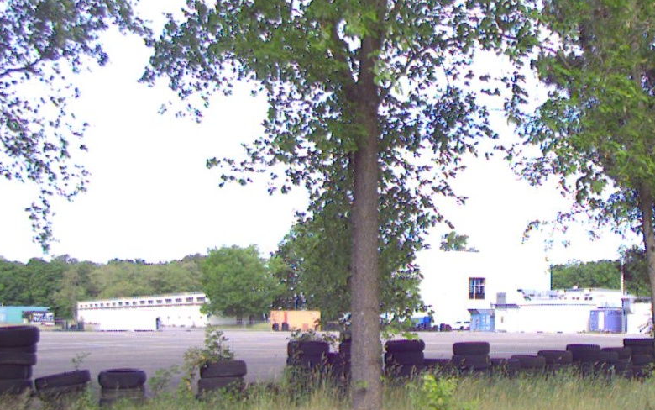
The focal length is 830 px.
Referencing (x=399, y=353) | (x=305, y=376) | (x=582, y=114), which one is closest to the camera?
(x=582, y=114)

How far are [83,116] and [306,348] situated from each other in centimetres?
449

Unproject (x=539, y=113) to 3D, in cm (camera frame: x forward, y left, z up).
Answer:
(678, -174, 71)

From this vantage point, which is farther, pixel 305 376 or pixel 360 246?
pixel 305 376

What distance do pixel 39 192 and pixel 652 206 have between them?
6707mm

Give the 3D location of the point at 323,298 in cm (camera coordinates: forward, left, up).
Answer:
(1224, 4, -134)

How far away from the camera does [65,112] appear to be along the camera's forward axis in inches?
350

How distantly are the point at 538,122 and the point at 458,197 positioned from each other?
2.52 metres

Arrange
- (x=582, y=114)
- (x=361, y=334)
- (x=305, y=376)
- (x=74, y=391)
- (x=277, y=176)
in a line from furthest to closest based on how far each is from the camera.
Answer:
1. (x=305, y=376)
2. (x=74, y=391)
3. (x=277, y=176)
4. (x=361, y=334)
5. (x=582, y=114)

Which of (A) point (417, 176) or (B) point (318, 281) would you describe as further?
(B) point (318, 281)

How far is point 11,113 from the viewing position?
8.51 metres

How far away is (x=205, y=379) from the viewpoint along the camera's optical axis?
35.4 ft

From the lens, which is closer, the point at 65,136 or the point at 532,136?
the point at 532,136

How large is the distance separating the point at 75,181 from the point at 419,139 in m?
3.52

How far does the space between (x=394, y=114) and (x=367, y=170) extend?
92 cm

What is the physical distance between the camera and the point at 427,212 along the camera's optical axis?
9565mm

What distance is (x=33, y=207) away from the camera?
868 cm

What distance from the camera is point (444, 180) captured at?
9.30 metres

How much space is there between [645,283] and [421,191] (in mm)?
2662

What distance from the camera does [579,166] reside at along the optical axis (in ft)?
24.8

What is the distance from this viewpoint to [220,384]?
10.7 m

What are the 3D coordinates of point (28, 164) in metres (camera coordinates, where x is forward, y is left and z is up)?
(9.06, 3.13, 0.39)

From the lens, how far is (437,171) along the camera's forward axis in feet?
30.7
